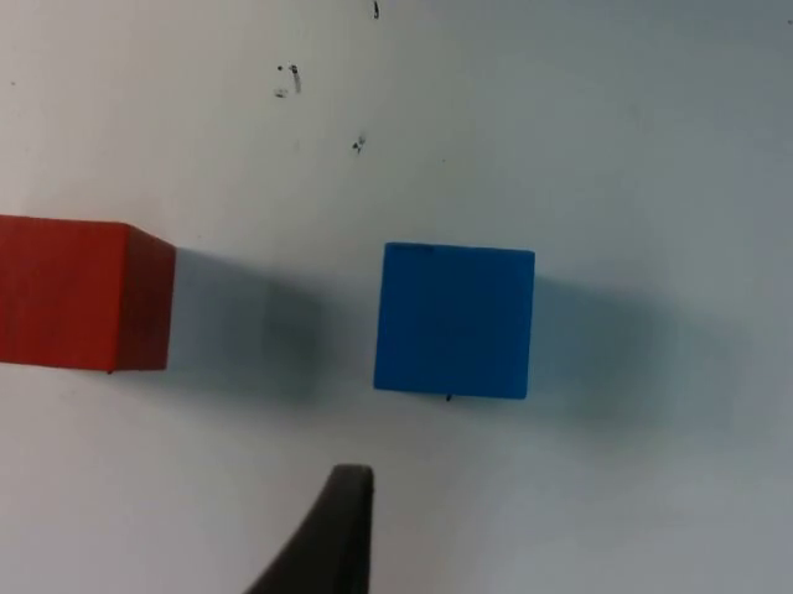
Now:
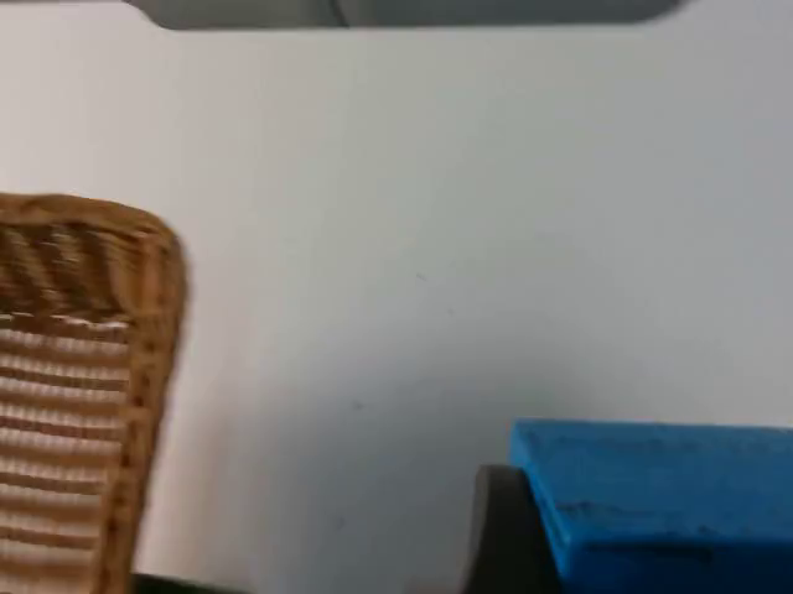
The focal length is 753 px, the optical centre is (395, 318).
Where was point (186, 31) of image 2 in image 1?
out of view
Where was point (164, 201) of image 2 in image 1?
out of view
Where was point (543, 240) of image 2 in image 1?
out of view
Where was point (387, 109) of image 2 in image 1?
out of view
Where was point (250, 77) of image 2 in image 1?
out of view
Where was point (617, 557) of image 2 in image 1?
moved
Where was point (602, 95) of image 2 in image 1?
out of view
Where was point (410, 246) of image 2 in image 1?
out of view
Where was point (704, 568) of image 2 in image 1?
moved
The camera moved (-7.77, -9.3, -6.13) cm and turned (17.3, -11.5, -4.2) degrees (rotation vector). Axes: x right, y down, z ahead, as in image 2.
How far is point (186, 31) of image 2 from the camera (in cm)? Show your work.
In image 1: out of view, so can't triangulate
Depth ≈ 55.7 cm
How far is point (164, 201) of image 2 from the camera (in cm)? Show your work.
In image 1: out of view, so can't triangulate
Depth ≈ 50.8 cm
